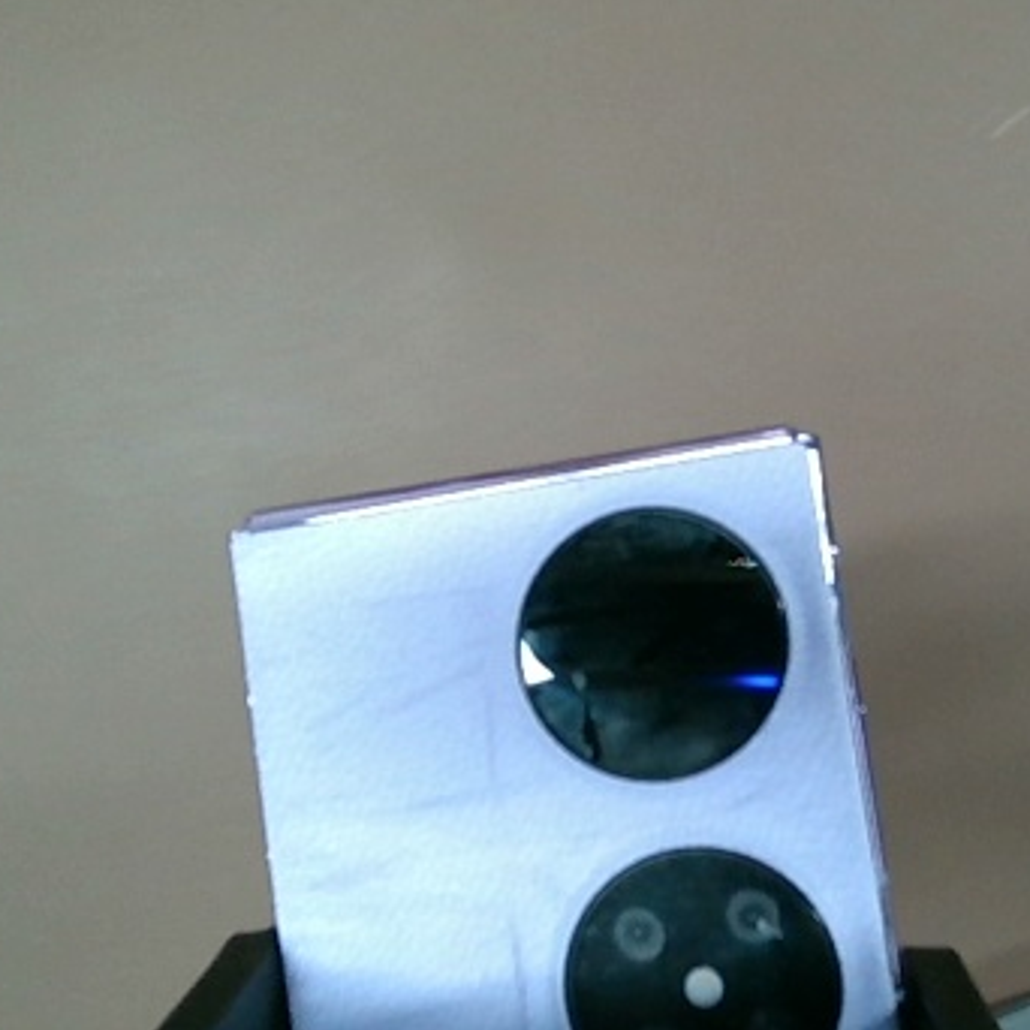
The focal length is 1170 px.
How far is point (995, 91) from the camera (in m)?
0.399
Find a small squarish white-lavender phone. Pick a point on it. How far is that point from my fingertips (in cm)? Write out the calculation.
Where the fingertips would meet: at (608, 983), depth ≈ 16.4 cm
Small squarish white-lavender phone: at (579, 871), depth ≈ 14.1 cm
Ahead = object depth - fingertip depth = 14.1 - 16.4 = -2.3 cm
Right of the fingertips ≈ -0.2 cm
Down from the fingertips ≈ -2.2 cm
Distance = √(ahead² + right² + down²) = √((-2.3)² + (-0.2)² + (-2.2)²) = 3.2 cm
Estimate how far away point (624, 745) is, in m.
0.141
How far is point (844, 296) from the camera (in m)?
0.399
